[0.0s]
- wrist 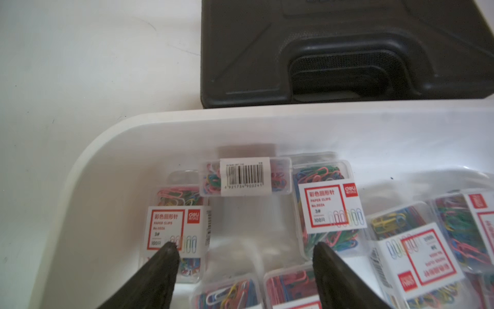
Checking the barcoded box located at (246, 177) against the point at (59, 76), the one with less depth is the barcoded box located at (246, 177).
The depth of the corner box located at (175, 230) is 13.5cm.
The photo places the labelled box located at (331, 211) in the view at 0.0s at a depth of 13.3cm.
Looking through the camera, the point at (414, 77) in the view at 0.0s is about 12.8cm away.
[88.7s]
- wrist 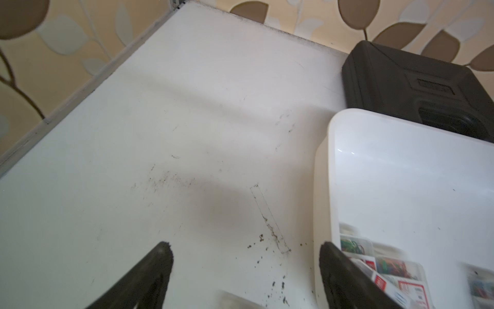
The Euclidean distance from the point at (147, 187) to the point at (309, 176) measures 22.0cm.
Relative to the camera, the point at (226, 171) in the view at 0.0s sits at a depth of 12.0cm.
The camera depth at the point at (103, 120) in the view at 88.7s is 25.1cm.
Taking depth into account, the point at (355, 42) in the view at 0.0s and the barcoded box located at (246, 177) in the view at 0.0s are 12.9cm apart.
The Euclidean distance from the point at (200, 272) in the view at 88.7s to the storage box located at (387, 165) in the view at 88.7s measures 30.4cm.
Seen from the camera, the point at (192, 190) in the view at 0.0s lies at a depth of 14.7cm.
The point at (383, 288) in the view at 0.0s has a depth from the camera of 13.0cm.
